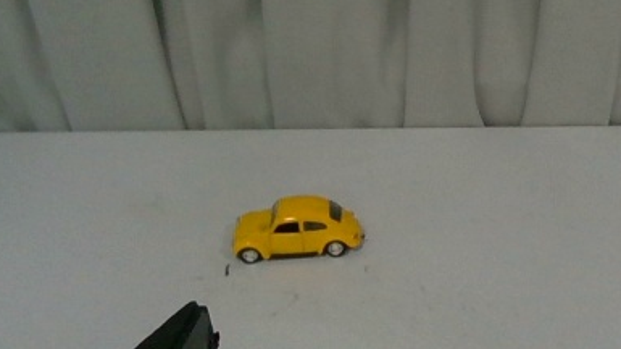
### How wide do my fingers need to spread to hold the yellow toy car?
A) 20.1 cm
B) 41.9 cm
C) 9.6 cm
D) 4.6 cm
D) 4.6 cm

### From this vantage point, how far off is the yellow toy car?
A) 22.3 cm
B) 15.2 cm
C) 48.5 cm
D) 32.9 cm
C) 48.5 cm

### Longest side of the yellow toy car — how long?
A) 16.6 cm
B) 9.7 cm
B) 9.7 cm

